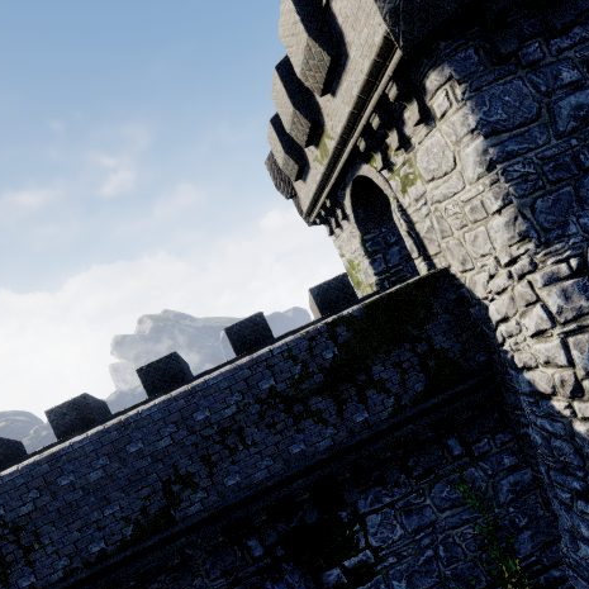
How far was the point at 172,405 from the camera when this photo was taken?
8147mm

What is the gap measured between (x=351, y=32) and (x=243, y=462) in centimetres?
861

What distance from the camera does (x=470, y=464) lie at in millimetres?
9222

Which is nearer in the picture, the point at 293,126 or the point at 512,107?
the point at 512,107

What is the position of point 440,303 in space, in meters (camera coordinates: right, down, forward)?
(3.15, 0.24, 9.05)

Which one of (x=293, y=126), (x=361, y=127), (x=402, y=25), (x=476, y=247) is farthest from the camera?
(x=293, y=126)

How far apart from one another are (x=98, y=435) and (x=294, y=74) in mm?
10028

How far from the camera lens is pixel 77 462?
25.6 feet

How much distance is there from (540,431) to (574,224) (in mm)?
3694

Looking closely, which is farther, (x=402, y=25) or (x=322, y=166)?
(x=322, y=166)

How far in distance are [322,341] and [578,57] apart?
638cm

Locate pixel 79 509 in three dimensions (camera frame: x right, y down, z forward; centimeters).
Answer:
(-438, 439, 769)

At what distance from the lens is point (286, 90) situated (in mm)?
11027

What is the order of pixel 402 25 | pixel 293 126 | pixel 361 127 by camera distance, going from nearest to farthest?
pixel 402 25, pixel 361 127, pixel 293 126

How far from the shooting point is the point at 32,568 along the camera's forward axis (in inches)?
294

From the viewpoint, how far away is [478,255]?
7956 millimetres

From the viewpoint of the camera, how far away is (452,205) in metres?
8.07

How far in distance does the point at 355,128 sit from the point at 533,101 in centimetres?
377

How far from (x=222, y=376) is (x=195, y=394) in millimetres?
661

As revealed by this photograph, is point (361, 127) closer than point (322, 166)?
Yes

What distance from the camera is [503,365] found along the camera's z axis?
8.67 metres

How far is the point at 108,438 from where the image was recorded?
7915mm

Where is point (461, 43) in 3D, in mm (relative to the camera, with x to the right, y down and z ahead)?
(2596, -3898, 6834)
